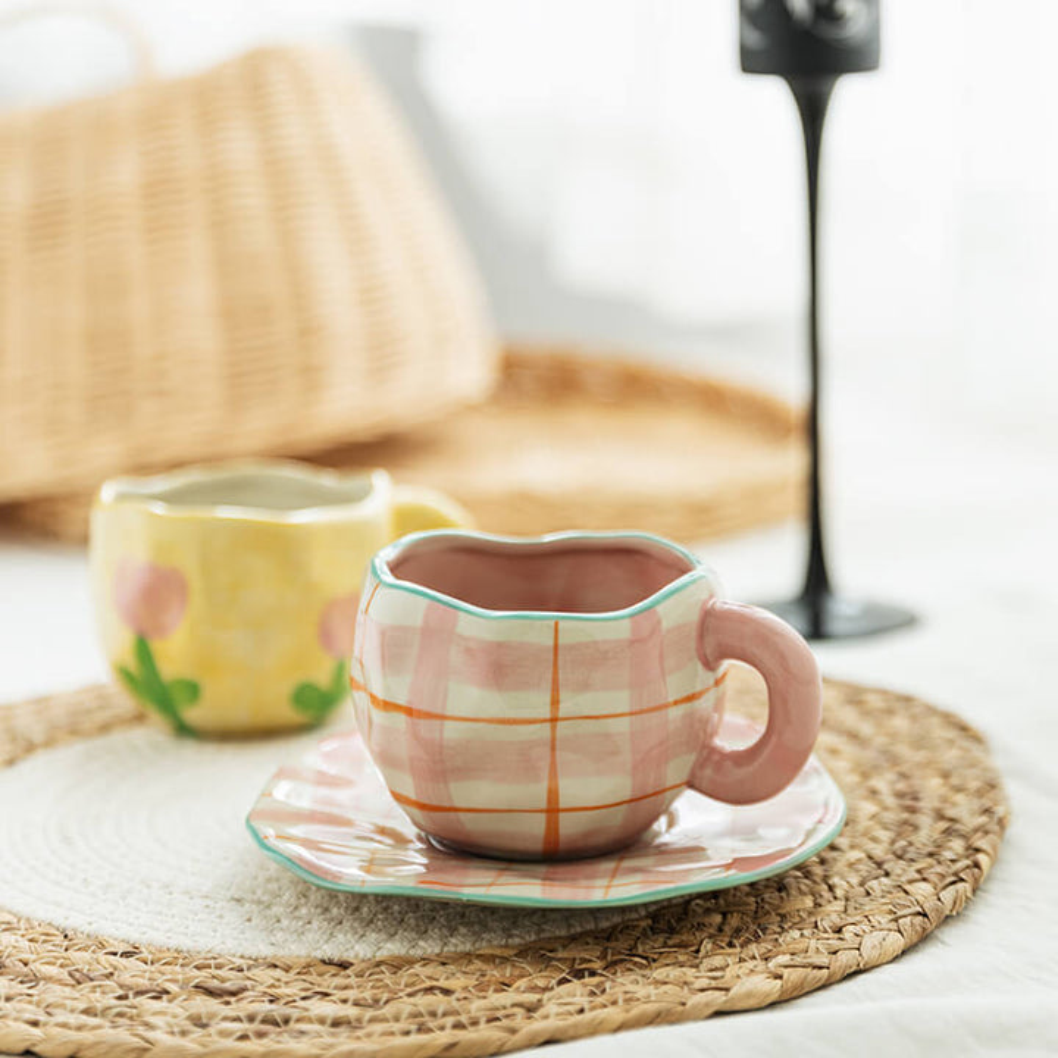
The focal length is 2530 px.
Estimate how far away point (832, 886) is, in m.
0.653
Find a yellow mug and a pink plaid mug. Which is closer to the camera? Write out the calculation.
Yellow mug: at (243, 587), depth ≈ 76.9 cm
Pink plaid mug: at (566, 689), depth ≈ 62.8 cm
Depths: 62.8 < 76.9
Closer: pink plaid mug
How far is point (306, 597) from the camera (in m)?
0.774
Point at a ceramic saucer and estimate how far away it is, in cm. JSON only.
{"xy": [406, 863], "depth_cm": 64.2}
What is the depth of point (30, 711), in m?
0.799
